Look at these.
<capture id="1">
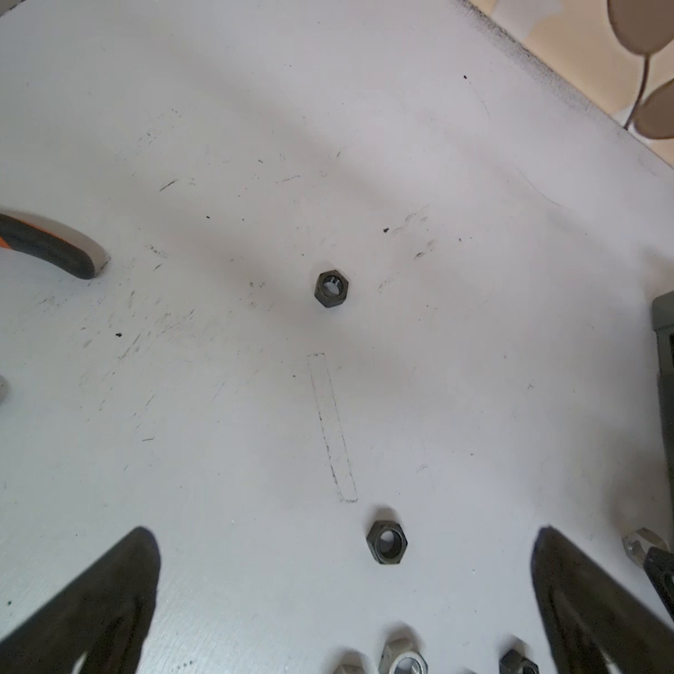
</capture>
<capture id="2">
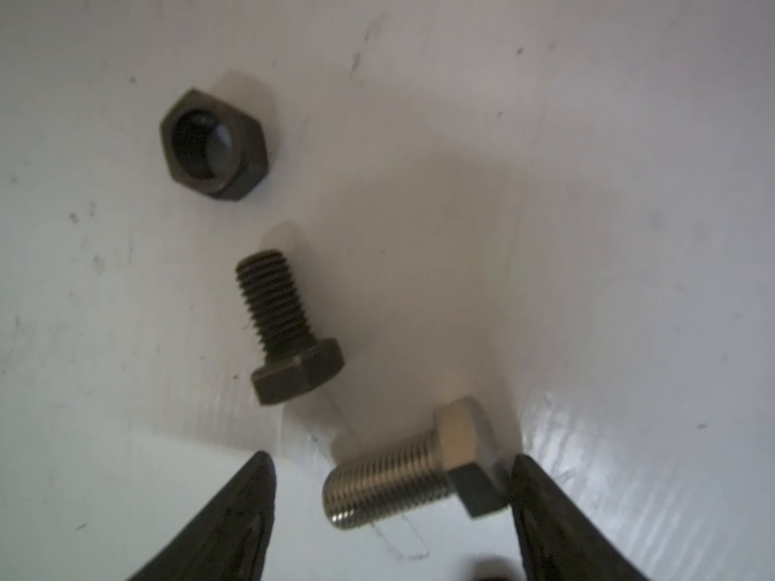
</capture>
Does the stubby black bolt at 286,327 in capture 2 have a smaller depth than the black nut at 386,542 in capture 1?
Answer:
Yes.
